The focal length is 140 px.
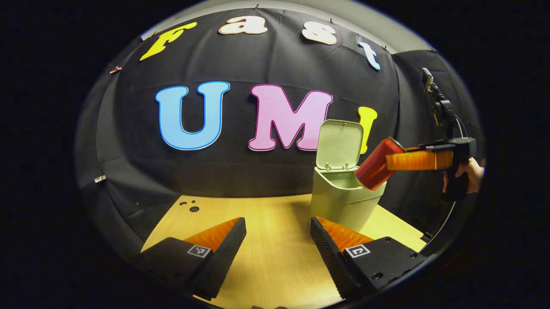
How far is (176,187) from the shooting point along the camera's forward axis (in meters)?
0.562

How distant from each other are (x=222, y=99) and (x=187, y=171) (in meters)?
0.390

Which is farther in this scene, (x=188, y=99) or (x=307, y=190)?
(x=307, y=190)

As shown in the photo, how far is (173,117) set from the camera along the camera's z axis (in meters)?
0.402

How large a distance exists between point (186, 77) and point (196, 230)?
0.685 metres

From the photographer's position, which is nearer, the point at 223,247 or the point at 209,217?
the point at 223,247

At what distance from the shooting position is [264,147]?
0.556m

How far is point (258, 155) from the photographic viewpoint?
1.879 ft

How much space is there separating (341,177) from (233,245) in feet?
1.653

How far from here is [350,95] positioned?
54.2 centimetres

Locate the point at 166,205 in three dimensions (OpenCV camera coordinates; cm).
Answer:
(-62.1, 31.2, 55.2)

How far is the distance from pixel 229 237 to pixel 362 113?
786mm

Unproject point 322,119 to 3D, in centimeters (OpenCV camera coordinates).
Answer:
(20.6, -19.2, 55.6)

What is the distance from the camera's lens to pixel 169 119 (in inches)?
15.63

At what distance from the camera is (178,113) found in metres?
0.402

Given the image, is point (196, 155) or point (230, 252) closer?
point (230, 252)

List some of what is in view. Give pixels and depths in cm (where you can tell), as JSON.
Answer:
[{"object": "red pop can", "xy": [378, 165]}, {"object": "stand", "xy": [442, 107]}, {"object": "wooden table", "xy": [266, 249], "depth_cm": 37.4}, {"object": "pale green garbage bin", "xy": [343, 201], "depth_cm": 30.6}]

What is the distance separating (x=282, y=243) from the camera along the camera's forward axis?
406 mm
